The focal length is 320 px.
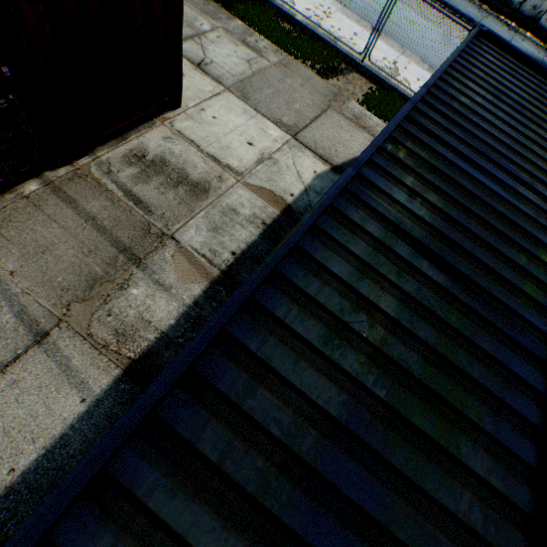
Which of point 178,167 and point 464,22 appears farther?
point 464,22

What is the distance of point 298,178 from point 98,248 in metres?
4.15

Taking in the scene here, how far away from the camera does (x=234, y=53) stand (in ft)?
27.7

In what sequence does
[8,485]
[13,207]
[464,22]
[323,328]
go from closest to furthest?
[323,328], [8,485], [13,207], [464,22]

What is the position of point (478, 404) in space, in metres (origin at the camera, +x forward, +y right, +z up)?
(2.30, 1.50, -0.95)

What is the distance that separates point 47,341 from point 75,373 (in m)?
0.60

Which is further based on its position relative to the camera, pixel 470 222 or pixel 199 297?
pixel 199 297

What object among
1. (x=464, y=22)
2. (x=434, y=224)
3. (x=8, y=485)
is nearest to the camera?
(x=434, y=224)

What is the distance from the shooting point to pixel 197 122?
691 centimetres

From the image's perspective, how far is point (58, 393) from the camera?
164 inches

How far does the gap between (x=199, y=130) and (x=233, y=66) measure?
9.16 feet

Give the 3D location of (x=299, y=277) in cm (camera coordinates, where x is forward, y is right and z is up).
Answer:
(239, 20, -2)

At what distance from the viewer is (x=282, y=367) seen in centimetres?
206

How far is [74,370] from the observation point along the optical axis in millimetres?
4325

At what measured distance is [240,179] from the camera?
6.51 meters

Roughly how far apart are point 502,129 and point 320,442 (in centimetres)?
495

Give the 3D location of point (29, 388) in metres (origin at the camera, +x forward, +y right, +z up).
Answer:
(4.13, -3.01, -1.41)

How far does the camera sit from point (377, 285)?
257 centimetres

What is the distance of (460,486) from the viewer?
2.03 meters

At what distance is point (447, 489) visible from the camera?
1.98 m

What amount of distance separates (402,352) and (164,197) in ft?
16.4

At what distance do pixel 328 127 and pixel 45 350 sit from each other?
751cm

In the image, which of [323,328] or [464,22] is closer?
[323,328]
